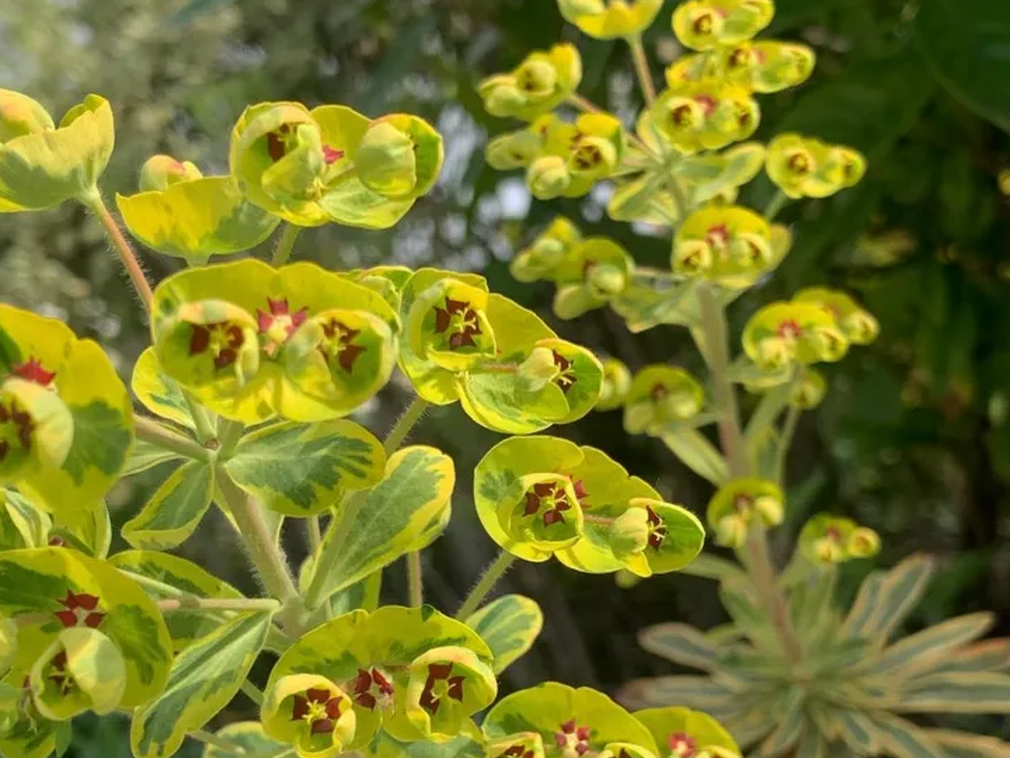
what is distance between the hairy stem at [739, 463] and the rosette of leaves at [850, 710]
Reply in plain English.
The rosette of leaves at [850, 710] lies at a distance from the hairy stem at [739, 463] of about 0.089m.
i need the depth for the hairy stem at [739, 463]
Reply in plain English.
The z-distance from the camera to the hairy stem at [739, 463] is 0.494m.
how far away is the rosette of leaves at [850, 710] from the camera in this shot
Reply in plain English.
Relative to the camera, the rosette of leaves at [850, 710] sits at a depth of 0.533m.
